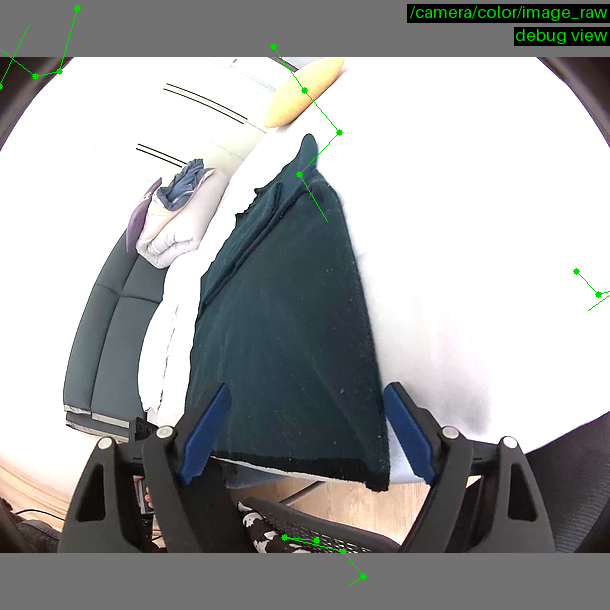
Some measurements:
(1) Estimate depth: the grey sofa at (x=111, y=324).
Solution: Approx. 117.6 cm
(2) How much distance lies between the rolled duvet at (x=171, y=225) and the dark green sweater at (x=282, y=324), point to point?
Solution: Approx. 132.5 cm
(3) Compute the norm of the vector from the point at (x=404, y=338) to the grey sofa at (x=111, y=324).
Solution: Approx. 170.8 cm
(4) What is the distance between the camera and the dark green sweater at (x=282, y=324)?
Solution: Approx. 21.9 cm
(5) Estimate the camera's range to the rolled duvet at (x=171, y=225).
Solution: Approx. 114.2 cm
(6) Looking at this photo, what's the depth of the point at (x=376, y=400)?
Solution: Approx. 12.0 cm
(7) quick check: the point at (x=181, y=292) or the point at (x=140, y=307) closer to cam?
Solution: The point at (x=181, y=292)
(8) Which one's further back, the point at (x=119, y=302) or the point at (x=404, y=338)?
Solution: The point at (x=119, y=302)
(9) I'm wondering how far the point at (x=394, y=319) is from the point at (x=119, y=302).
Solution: Approx. 176.1 cm
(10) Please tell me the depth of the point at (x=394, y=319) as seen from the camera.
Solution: Approx. 13.1 cm
